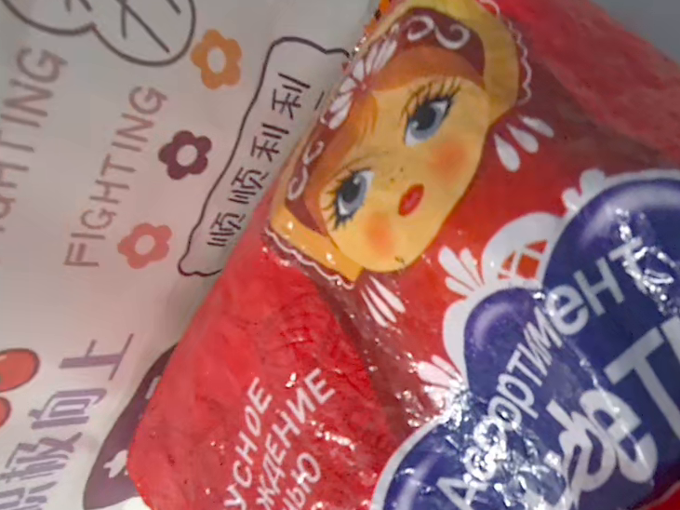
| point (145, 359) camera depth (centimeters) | 20.3 |
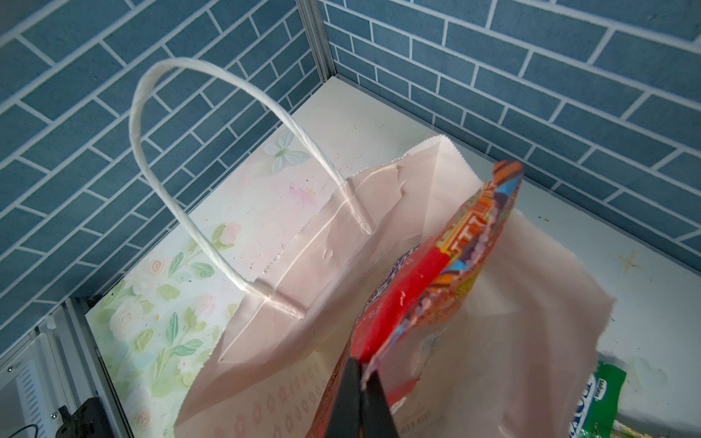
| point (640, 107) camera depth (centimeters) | 27.2 |
